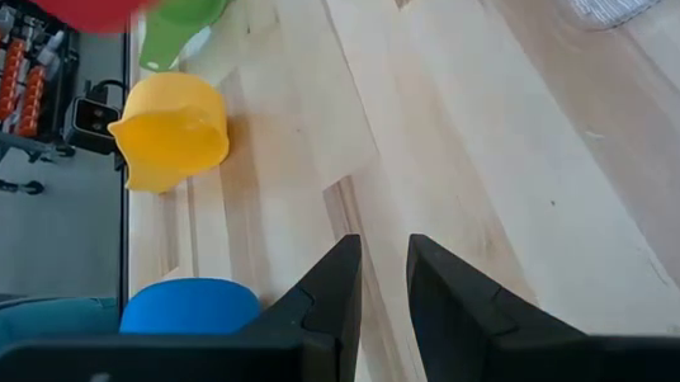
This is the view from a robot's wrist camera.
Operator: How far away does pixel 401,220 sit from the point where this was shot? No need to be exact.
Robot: 22 cm.
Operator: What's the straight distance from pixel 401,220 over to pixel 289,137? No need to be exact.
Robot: 11 cm.
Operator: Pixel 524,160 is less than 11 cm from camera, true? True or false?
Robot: False.
